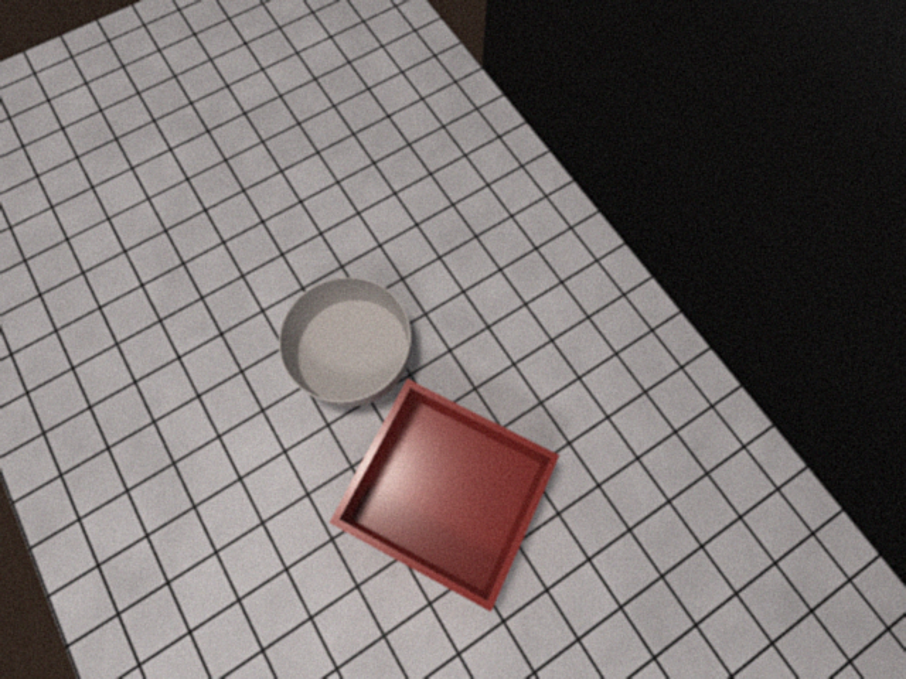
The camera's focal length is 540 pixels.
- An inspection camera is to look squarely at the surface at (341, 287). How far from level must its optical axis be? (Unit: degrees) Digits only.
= 4
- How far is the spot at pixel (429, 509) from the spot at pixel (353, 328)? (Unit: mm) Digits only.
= 179
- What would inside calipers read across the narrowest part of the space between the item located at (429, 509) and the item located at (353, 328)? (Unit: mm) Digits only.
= 11
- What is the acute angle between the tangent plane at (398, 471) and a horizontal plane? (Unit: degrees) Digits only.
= 0
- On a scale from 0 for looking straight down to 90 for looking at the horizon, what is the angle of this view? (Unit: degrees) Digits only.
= 18
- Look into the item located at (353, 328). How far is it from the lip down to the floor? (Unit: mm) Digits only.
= 42
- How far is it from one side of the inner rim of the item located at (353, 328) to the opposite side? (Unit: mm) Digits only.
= 110
